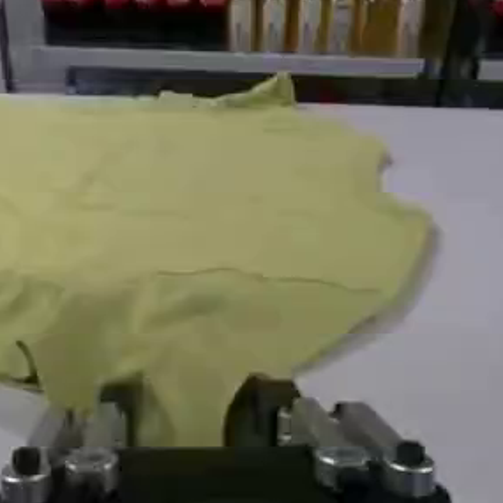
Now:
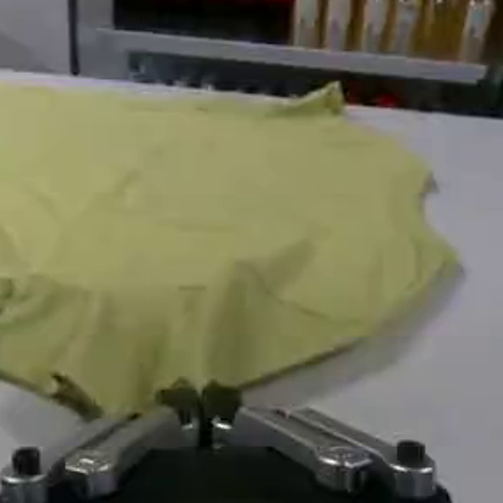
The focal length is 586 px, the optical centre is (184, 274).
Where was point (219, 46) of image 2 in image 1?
[157, 57]
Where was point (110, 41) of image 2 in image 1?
[44, 58]
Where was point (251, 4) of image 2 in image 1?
[186, 12]
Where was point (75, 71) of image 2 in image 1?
[10, 90]
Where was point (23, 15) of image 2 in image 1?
out of view
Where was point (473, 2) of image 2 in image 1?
out of view
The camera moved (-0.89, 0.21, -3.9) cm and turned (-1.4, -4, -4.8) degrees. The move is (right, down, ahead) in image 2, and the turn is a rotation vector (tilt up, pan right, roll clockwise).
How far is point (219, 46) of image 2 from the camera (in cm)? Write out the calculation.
Match in image 1: (157, 57)
Lens distortion: small
Without the rotation = (157, 57) rotated by (1.4, 4, 4.8) degrees = (217, 41)
Shift in y = 41 − 46 = -5 px, too small to triangulate
Depth by eye ≈ 134.6 cm
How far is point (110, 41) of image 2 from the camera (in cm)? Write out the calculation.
Match in image 1: (44, 58)
Lens distortion: small
Without the rotation = (44, 58) rotated by (1.4, 4, 4.8) degrees = (104, 35)
Shift in x = 104 − 110 = -6 px, too small to triangulate
Depth by eye ≈ 140.0 cm
